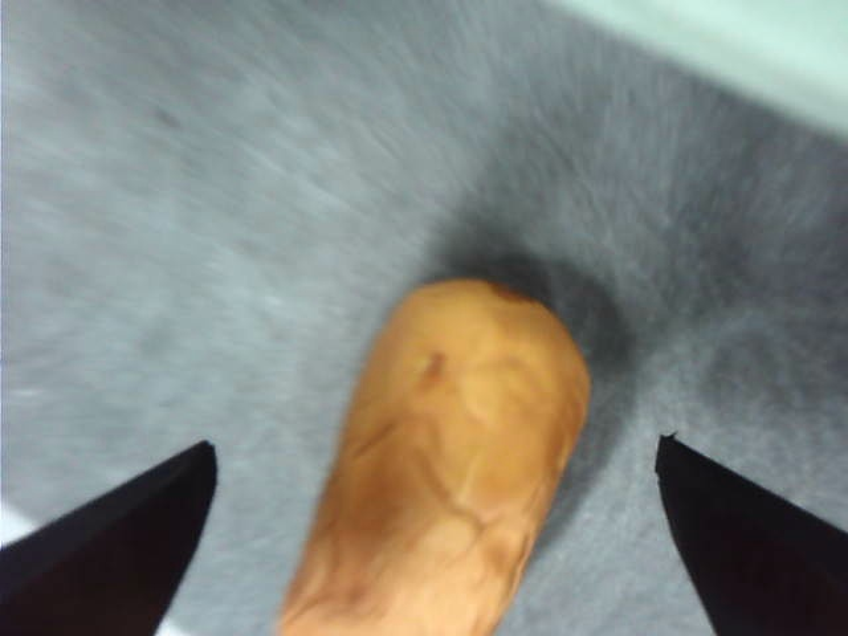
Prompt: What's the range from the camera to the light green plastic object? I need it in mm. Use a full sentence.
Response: The distance from the camera to the light green plastic object comes out to 124 millimeters.

